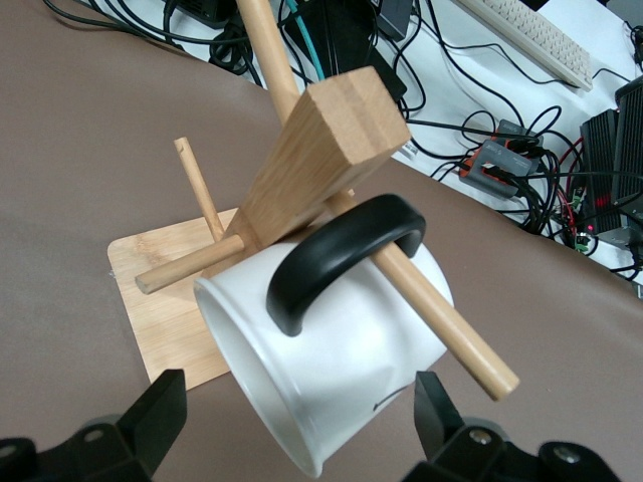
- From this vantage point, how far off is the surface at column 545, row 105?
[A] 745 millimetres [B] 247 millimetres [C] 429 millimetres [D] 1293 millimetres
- A
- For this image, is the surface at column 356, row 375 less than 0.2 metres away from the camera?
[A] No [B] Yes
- B
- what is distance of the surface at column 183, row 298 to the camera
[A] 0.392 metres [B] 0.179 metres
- A
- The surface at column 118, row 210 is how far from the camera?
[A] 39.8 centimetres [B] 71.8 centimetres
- A
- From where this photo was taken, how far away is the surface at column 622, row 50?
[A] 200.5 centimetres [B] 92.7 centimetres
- B
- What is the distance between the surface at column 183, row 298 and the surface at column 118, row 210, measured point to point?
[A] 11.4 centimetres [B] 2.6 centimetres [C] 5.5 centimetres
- A
